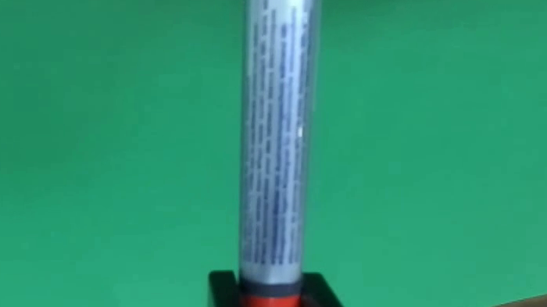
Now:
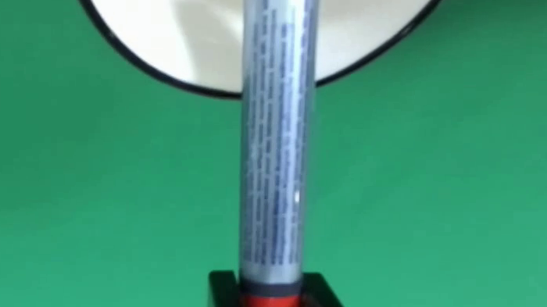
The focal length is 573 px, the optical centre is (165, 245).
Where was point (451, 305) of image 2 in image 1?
[478, 234]
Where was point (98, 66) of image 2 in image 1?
[110, 11]
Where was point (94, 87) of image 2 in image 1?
[109, 32]
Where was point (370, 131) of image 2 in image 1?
[370, 50]
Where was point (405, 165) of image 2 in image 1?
[409, 83]
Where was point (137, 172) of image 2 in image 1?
[156, 115]
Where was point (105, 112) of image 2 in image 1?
[122, 57]
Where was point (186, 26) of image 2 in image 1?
out of view
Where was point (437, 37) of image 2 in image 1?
out of view
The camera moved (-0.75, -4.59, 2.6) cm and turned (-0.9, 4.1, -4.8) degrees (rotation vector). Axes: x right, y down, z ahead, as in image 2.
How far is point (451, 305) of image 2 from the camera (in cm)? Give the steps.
Same point in image 1: (478, 234)
Lens distortion: small
With the camera's turn undone = (478, 234) rotated by (0.9, -4.1, 4.8) degrees = (427, 249)
Shift in y = 249 - 305 = -56 px
Pixels from centre = 249 - 245 = 4 px
Depth = (focal length * move down - pixels from centre * move ahead) / shift = (573 * (-4.59) - 4 * 2.6) / (-56) = (-2630.07 - 10.4) / (-56) = -2640.47 / (-56) = 47.2 cm
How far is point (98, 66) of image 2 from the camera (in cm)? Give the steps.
Same point in image 1: (110, 11)
Lens distortion: small
With the camera's turn undone = (110, 11) rotated by (0.9, -4.1, 4.8) degrees = (88, -7)
Shift in y = -7 - 66 = -73 px
Pixels from centre = -7 - 245 = -252 px
Depth = (focal length * move down - pixels from centre * move ahead) / shift = (573 * (-4.59) - (-252) * 2.6) / (-73) = (-2630.07 - (-655.2)) / (-73) = -1974.87 / (-73) = 27.1 cm
